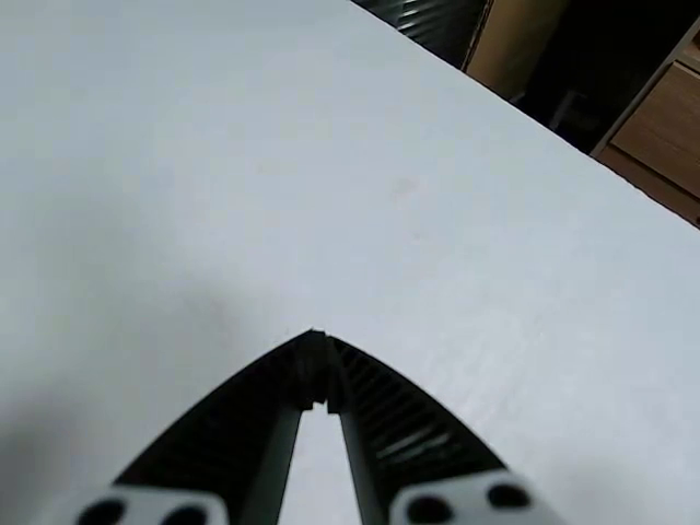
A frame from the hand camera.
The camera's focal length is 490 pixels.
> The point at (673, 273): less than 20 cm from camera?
no
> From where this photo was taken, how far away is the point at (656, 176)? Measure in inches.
40.1 in
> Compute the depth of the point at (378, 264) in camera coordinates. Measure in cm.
25.9 cm
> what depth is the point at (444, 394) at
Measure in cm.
22.2 cm
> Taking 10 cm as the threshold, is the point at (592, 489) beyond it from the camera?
yes
